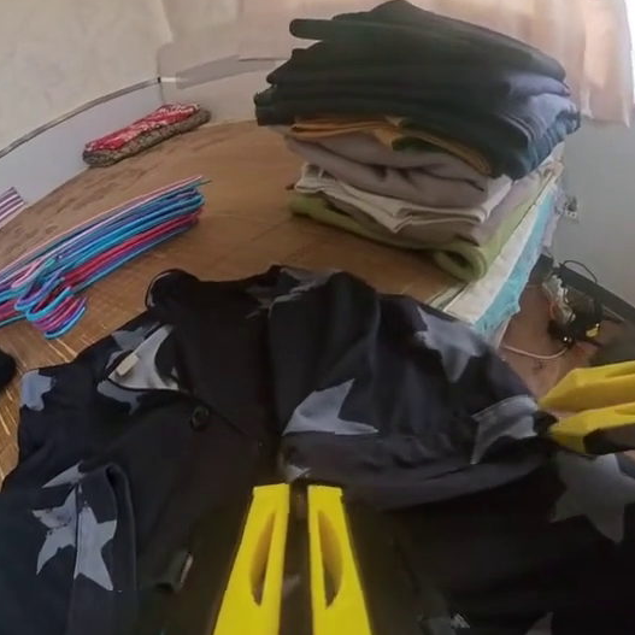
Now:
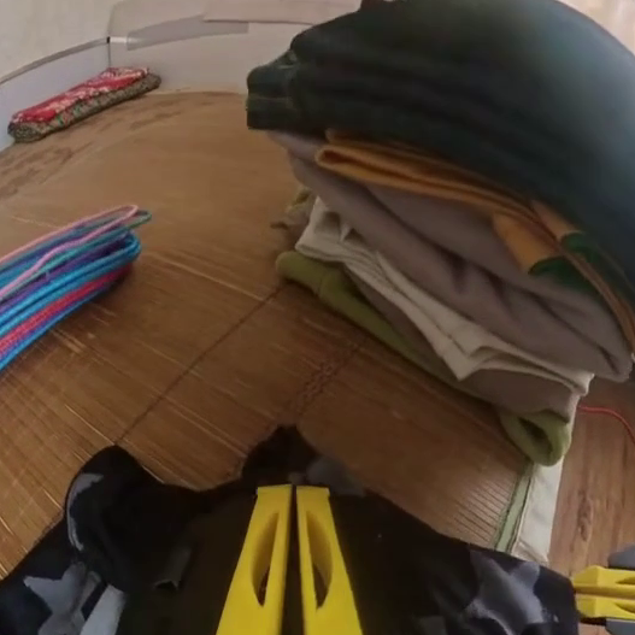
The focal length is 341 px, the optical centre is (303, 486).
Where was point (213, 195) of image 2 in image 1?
[253, 183]
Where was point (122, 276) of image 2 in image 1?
[194, 222]
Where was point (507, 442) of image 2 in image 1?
[444, 274]
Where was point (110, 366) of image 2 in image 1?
[183, 258]
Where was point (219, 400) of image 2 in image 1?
[247, 261]
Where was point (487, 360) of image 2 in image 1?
[407, 217]
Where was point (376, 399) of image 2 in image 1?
[343, 254]
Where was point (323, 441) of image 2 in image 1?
[305, 269]
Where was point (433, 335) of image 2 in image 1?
[373, 213]
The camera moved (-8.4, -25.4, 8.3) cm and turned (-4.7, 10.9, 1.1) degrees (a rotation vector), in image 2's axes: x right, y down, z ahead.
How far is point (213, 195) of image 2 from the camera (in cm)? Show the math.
Same point in image 1: (253, 183)
Lens distortion: too large to triangulate
Depth by eye ≈ 37.5 cm
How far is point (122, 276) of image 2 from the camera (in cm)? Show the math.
Same point in image 1: (194, 222)
Lens distortion: too large to triangulate
Depth by eye ≈ 29.9 cm
